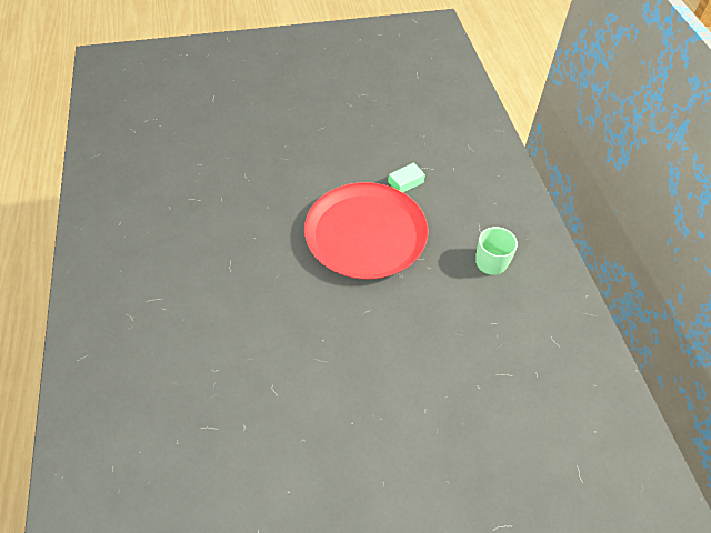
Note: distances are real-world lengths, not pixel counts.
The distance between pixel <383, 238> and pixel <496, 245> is 6 in.
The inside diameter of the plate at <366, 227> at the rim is 6 in.
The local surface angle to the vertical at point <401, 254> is 89 degrees.
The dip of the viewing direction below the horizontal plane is 54 degrees.
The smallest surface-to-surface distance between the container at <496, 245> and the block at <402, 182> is 5 in.
